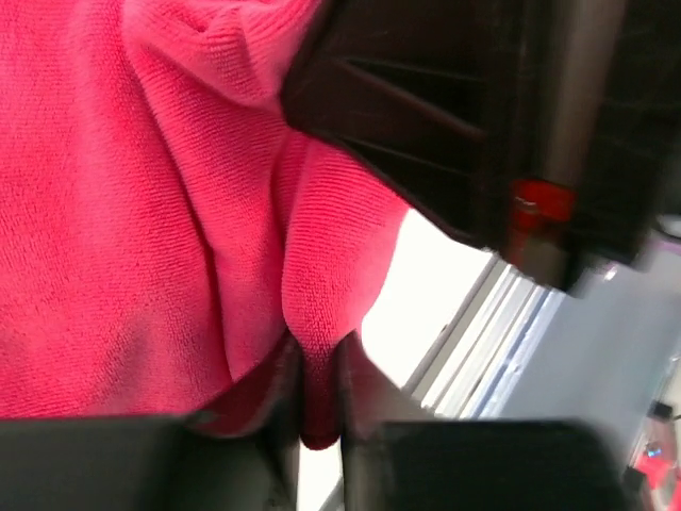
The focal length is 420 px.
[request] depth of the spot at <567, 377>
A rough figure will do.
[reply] 40 centimeters
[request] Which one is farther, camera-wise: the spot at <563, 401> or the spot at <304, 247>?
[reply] The spot at <563, 401>
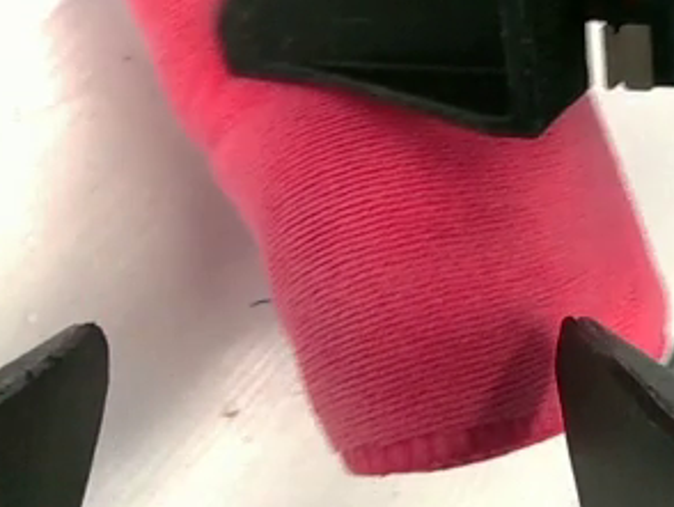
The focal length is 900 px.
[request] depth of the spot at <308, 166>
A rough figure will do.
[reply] 16 centimeters
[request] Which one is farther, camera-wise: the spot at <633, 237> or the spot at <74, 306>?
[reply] The spot at <74, 306>
